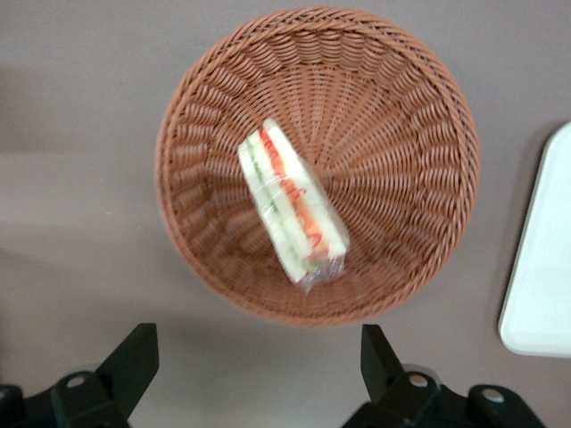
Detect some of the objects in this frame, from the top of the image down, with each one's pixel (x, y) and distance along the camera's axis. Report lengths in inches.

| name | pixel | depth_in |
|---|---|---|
| brown wicker basket | [384, 126] | 13.2 |
| wrapped sandwich | [309, 239] | 10.2 |
| white plastic tray | [535, 319] | 15.8 |

